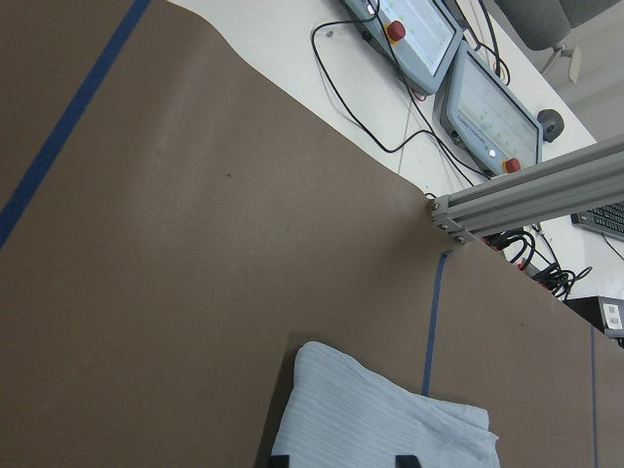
please estimate depth for the spot at pixel (x=268, y=307)
No need to be exact.
=> approximately 15 inches
Along the viewing direction, how far away is the spot at pixel (x=241, y=261)? No need to be exact.
=> approximately 15 inches
How far does the camera sit from the spot at pixel (x=193, y=397)? No need to be exact.
=> approximately 13 inches
Which lies at the greater depth: the spot at pixel (x=325, y=136) or the spot at pixel (x=563, y=54)?
=> the spot at pixel (x=563, y=54)
How far from the camera would you say the spot at pixel (x=21, y=392) is? No need to be exact.
=> approximately 10 inches
distance the spot at pixel (x=241, y=261) and the spot at pixel (x=21, y=392)
No need to be exact.
=> approximately 7 inches
